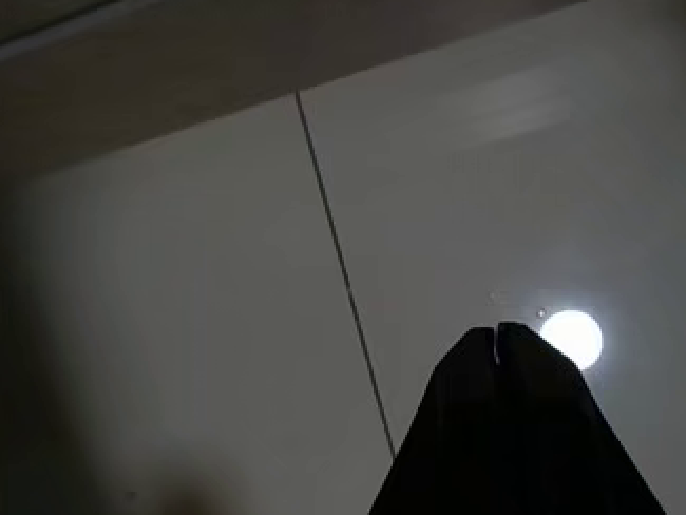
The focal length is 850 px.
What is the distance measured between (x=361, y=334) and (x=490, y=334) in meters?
0.56

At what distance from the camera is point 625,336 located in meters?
0.58

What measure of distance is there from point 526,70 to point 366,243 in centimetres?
17.5

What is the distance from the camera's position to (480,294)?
2.017 ft

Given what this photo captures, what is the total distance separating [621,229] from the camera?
0.57 meters

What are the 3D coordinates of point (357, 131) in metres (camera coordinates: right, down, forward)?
(0.012, -0.094, 0.630)

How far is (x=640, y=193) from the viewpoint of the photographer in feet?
1.85

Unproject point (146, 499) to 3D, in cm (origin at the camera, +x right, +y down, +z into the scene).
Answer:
(-17.0, 21.2, 75.8)

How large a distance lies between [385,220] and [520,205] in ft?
0.34

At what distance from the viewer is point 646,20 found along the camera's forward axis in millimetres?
546

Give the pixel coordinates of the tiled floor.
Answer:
[454,174]

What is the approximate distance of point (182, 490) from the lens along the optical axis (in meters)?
0.74

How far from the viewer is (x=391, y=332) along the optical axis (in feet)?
2.11

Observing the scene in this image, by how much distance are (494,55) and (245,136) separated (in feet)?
0.67

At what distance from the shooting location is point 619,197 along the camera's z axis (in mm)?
570
